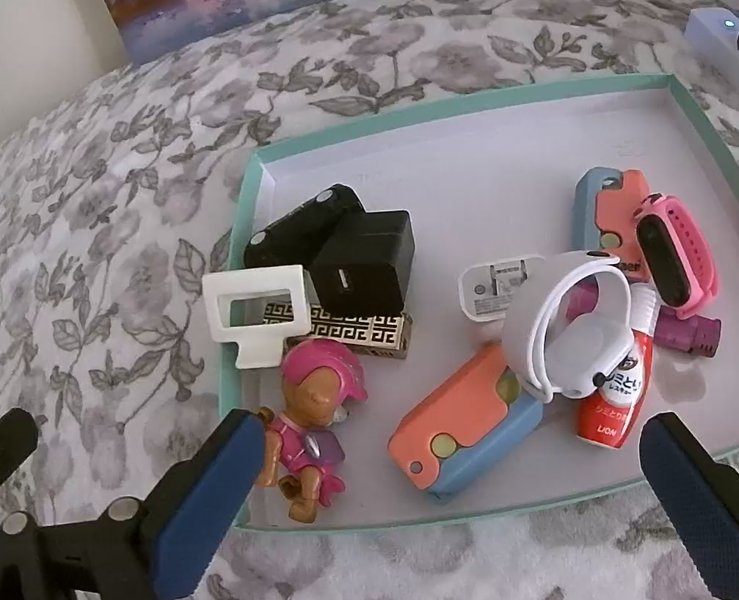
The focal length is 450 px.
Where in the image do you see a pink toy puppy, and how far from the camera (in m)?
(312, 417), 0.198 m

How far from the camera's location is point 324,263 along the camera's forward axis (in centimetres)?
20.9

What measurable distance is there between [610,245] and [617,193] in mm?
33

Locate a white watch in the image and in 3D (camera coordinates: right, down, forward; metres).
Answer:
(577, 337), at (0.085, 0.016, 0.173)

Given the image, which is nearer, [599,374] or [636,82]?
[599,374]

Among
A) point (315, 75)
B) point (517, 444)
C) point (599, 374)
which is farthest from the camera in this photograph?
point (315, 75)

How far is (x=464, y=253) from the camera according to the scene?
0.24 metres

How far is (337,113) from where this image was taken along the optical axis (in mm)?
320

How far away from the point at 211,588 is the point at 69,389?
7.61 inches

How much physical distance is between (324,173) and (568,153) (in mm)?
159

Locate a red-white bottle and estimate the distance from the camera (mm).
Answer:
(617, 388), 165 mm

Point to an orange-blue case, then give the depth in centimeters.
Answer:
[463,428], 18.2 centimeters

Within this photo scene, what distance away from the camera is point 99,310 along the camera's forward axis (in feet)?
1.04

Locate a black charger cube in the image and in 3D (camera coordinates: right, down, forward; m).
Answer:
(364,260), at (-0.002, -0.018, 0.204)

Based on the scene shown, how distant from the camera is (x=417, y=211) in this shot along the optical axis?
0.26 m

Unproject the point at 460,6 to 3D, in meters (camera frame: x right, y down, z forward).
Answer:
(0.075, -0.277, 0.355)

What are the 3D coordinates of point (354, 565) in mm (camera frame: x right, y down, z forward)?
(-12, 126, 190)

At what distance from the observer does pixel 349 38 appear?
14.71 inches

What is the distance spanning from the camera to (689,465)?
0.07 meters

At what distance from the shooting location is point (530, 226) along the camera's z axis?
23.4 cm

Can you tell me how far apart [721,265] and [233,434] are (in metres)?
0.24

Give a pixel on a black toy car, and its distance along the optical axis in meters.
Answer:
(301, 227), 0.244 meters

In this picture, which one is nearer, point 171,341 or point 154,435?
point 154,435
